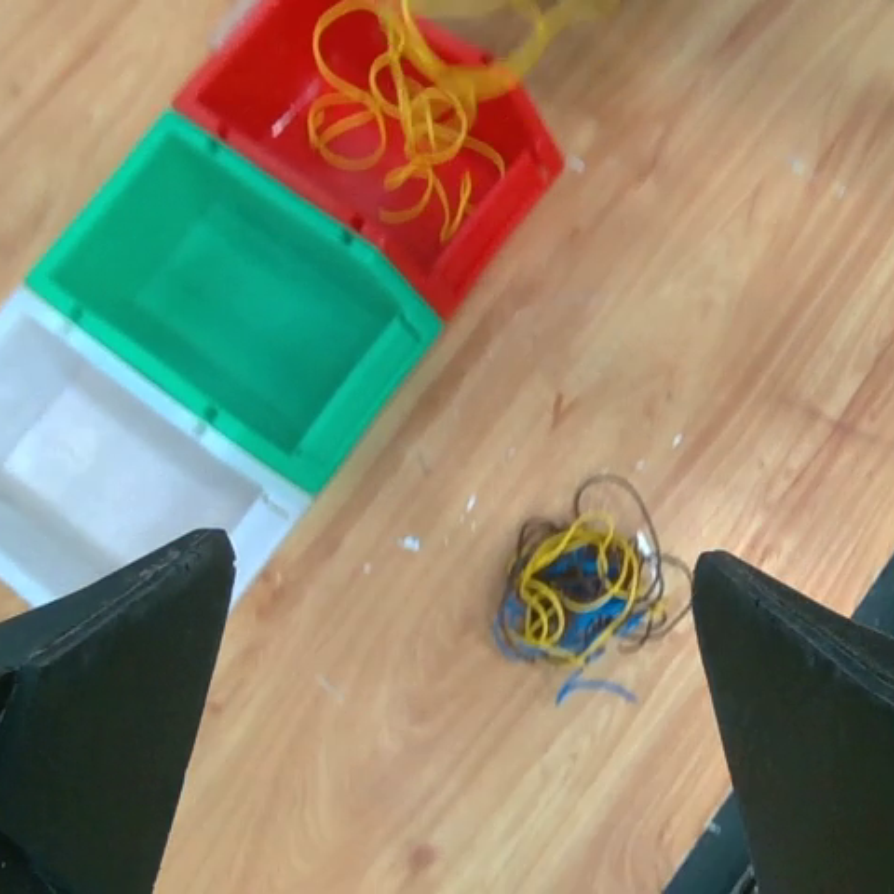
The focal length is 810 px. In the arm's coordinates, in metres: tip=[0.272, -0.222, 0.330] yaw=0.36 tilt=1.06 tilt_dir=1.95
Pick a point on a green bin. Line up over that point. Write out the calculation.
Green bin: at (237, 298)
Where the gripper would land: (487, 591)
Offset right in the image ≈ -0.153 m
Offset up in the image ≈ 0.172 m
Image right, in the arm's axes = (cos(yaw), sin(yaw)) = (cos(0.36), sin(0.36)) = (0.936, 0.352)
Image up, in the arm's axes = (-sin(yaw), cos(yaw)) = (-0.352, 0.936)
Move = offset right · image right + offset up · image up = -0.153 · (0.936, 0.352) + 0.172 · (-0.352, 0.936) = (-0.204, 0.107) m
Target = tip + move = (0.272, -0.222) + (-0.204, 0.107) = (0.068, -0.115) m
Length of the move = √((-0.204)² + 0.107²) = 0.230 m
Lined up before moving (within 0.02 m)? 0.230 ≥ 0.02, so no
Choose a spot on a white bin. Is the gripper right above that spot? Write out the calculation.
White bin: at (88, 466)
Where the gripper would land: (487, 591)
Offset right in the image ≈ -0.237 m
Offset up in the image ≈ 0.069 m
Image right, in the arm's axes = (cos(yaw), sin(yaw)) = (cos(0.36), sin(0.36)) = (0.936, 0.352)
Image up, in the arm's axes = (-sin(yaw), cos(yaw)) = (-0.352, 0.936)
Move = offset right · image right + offset up · image up = -0.237 · (0.936, 0.352) + 0.069 · (-0.352, 0.936) = (-0.246, -0.019) m
Target = tip + move = (0.272, -0.222) + (-0.246, -0.019) = (0.026, -0.241) m
Length of the move = √((-0.246)² + (-0.019)²) = 0.247 m
Lined up (within 0.02 m)? 0.247 ≥ 0.02, so no
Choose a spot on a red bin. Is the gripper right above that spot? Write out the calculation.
Red bin: at (496, 213)
Where the gripper would land: (487, 591)
Offset right in the image ≈ 0.004 m
Offset up in the image ≈ 0.208 m
Image right, in the arm's axes = (cos(yaw), sin(yaw)) = (cos(0.36), sin(0.36)) = (0.936, 0.352)
Image up, in the arm's axes = (-sin(yaw), cos(yaw)) = (-0.352, 0.936)
Move = offset right · image right + offset up · image up = 0.004 · (0.936, 0.352) + 0.208 · (-0.352, 0.936) = (-0.069, 0.196) m
Target = tip + move = (0.272, -0.222) + (-0.069, 0.196) = (0.203, -0.026) m
Length of the move = √((-0.069)² + 0.196²) = 0.208 m
Lined up (within 0.02 m)? 0.208 ≥ 0.02, so no
